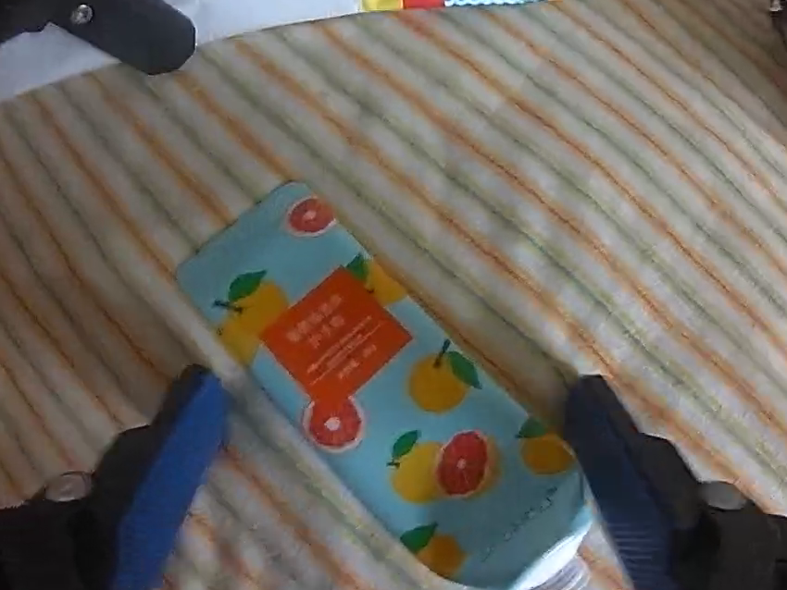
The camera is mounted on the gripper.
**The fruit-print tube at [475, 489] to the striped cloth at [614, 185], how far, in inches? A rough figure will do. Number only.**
3

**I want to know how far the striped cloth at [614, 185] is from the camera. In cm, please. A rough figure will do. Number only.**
13

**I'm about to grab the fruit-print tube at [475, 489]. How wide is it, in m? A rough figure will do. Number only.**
0.04

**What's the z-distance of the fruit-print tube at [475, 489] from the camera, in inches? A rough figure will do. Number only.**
4

